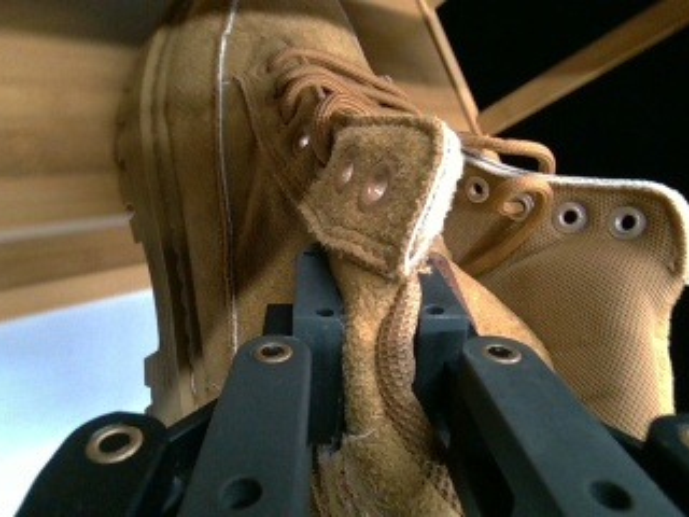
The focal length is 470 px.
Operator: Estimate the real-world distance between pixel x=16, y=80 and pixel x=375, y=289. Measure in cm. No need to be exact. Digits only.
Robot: 18
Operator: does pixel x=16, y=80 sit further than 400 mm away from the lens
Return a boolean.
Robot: false
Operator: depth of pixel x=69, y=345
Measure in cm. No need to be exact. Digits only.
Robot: 33
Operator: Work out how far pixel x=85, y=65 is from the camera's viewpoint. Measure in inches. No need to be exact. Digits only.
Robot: 8
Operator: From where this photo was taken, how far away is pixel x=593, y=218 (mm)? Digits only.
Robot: 131
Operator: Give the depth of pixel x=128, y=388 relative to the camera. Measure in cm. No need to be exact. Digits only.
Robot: 35
